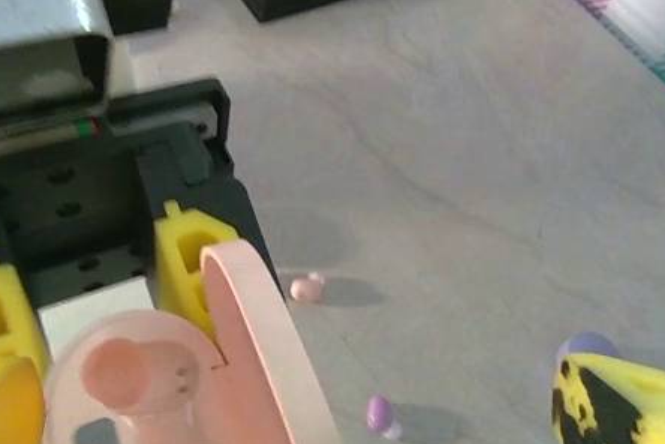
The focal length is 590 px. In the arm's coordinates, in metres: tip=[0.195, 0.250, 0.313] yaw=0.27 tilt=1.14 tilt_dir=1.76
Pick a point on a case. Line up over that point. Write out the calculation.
Case: at (193, 422)
Spot straight below the gripper: (293, 396)
Offset right in the image ≈ -0.016 m
Offset up in the image ≈ 0.003 m
Image right, in the arm's axes = (cos(yaw), sin(yaw)) = (cos(0.27), sin(0.27)) = (0.964, 0.267)
Image up, in the arm's axes = (-sin(yaw), cos(yaw)) = (-0.267, 0.964)
Move = offset right * image right + offset up * image up = -0.016 * (0.964, 0.267) + 0.003 * (-0.267, 0.964) = (-0.016, -0.001) m
New position = tip + move = (0.195, 0.250) + (-0.016, -0.001) = (0.179, 0.249) m
Length of the move = sqrt((-0.016)^2 + (-0.001)^2) = 0.016 m
Lined up before moving (within 0.02 m)? 0.016 < 0.02, so yes
